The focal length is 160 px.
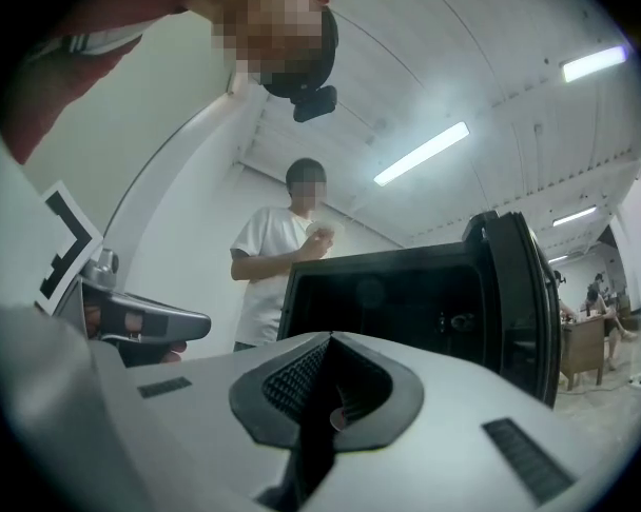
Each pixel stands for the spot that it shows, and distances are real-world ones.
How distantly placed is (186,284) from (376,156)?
8.945 ft

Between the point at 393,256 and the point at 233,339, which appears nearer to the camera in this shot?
the point at 393,256

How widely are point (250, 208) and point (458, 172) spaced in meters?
2.937

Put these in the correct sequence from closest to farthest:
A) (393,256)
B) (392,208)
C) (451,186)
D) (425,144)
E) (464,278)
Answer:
(464,278)
(393,256)
(425,144)
(451,186)
(392,208)

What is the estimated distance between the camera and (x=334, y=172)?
7.205 feet

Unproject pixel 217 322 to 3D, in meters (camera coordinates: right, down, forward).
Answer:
(-1.120, 0.722, 1.515)

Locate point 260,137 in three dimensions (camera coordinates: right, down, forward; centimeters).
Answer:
(-81.8, -157.4, 178.7)

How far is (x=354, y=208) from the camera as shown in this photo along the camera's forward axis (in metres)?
2.673

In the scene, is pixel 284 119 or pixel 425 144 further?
pixel 284 119

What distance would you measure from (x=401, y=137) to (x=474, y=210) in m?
2.072

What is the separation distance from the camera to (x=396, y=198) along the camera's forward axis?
2.430m

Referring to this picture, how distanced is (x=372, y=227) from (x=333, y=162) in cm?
151.5

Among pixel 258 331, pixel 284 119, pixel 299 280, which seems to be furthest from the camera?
pixel 284 119

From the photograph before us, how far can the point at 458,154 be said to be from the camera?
1403 mm

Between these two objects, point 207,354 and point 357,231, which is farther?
point 357,231

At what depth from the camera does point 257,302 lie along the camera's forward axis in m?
0.507

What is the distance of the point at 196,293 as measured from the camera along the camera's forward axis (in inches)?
58.26

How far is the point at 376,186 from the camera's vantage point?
2.220 m

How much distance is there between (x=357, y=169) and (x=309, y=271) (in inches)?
87.69

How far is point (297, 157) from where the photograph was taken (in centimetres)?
203.9

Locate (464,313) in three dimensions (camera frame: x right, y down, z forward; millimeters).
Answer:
(189, 78, 158)

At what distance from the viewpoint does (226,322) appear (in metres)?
1.558

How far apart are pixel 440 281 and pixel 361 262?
0.393ft
